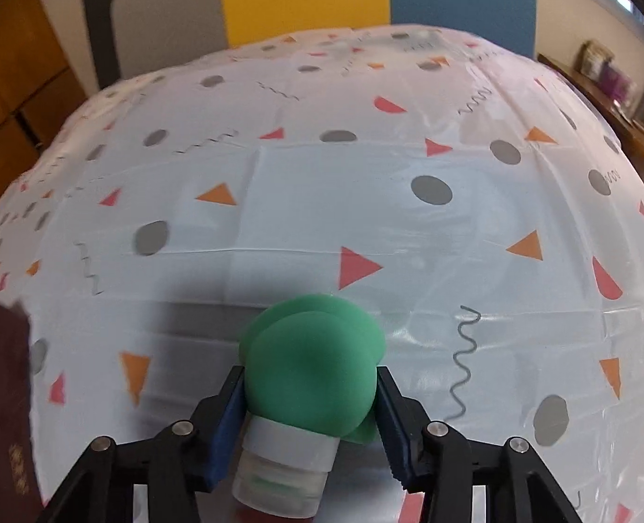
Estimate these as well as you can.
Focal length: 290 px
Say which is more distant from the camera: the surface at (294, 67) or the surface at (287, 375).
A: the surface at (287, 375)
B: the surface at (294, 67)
B
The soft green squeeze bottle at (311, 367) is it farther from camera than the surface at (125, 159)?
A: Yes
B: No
B
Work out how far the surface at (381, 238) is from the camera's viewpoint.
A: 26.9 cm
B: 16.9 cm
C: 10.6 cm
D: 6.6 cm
B
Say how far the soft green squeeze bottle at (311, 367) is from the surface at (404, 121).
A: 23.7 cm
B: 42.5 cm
A
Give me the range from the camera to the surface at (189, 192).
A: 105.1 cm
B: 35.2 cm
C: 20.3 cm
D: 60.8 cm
C
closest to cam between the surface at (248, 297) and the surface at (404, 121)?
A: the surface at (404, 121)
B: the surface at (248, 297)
B
